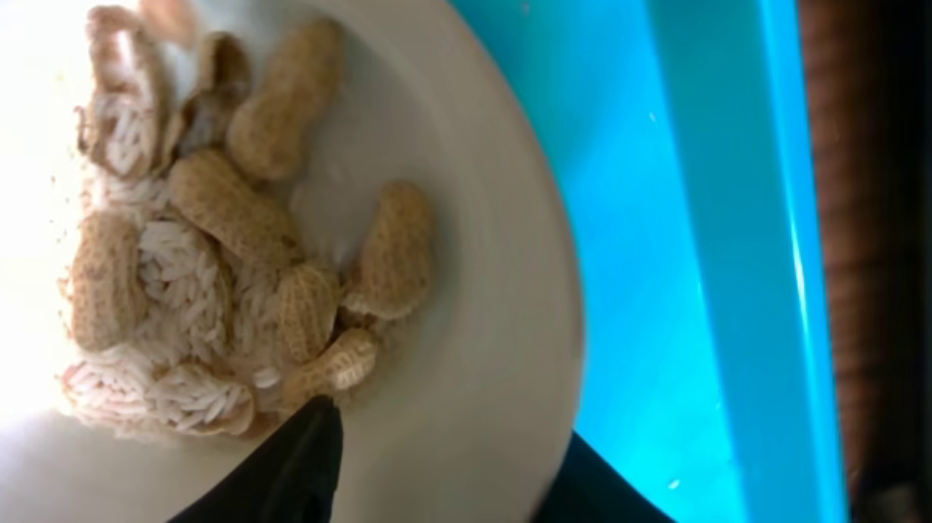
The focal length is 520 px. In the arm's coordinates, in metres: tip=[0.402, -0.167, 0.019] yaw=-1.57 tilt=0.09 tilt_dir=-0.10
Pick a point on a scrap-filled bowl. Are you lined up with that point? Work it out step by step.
Scrap-filled bowl: at (71, 436)
Spot straight below the gripper: (424, 414)
Gap right in the image ≈ -0.080 m
Gap up in the image ≈ -0.018 m
Image right, in the arm's axes = (cos(yaw), sin(yaw)) = (cos(-1.57), sin(-1.57)) = (0.001, -1.000)
Image up, in the arm's axes = (-sin(yaw), cos(yaw)) = (1.000, 0.001)
Move = gap right * image right + gap up * image up = -0.080 * (0.001, -1.000) + (-0.018) * (1.000, 0.001) = (-0.018, 0.080) m
Target = tip + move = (0.402, -0.167) + (-0.018, 0.080) = (0.384, -0.087) m
Length of the move = sqrt((-0.018)^2 + 0.080^2) = 0.082 m
Lined up (within 0.02 m)? 0.082 >= 0.02, so no
